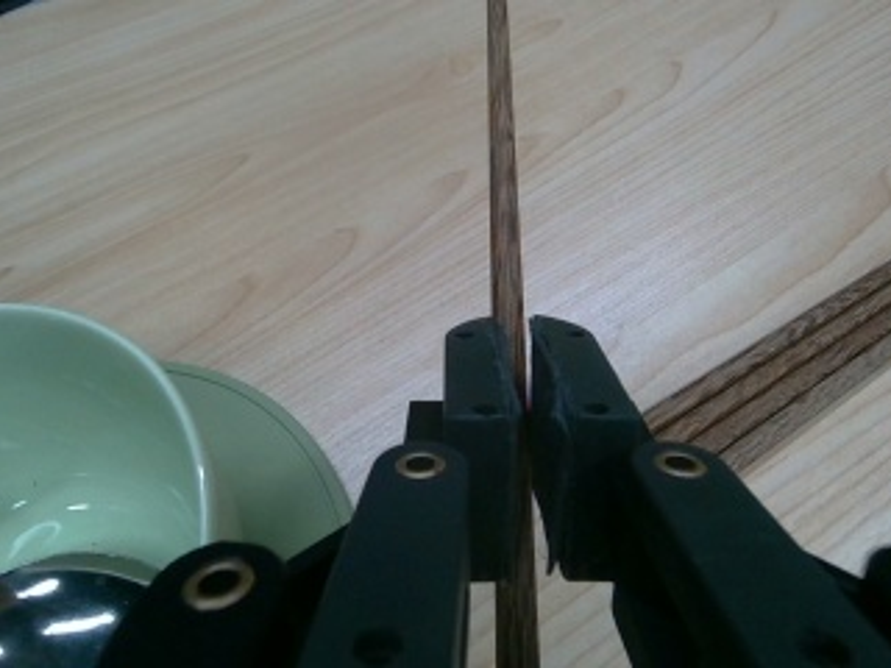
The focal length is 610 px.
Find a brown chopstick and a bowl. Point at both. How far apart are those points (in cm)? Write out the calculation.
Brown chopstick: pixel (764, 396), depth: about 18.0 cm
Bowl: pixel (37, 460), depth: about 15.7 cm
Difference in the image plane: about 20.3 cm
Depth difference = 18.0 - 15.7 = 2.3 cm
Distance = sqrt(difference in the image plane^2 + depth difference^2) = sqrt(20.3^2 + 2.3^2) = 20.4 cm
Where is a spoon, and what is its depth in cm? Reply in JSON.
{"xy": [43, 613], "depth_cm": 13.2}
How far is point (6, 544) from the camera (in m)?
0.160
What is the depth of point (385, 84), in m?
0.272
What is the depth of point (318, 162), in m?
0.248
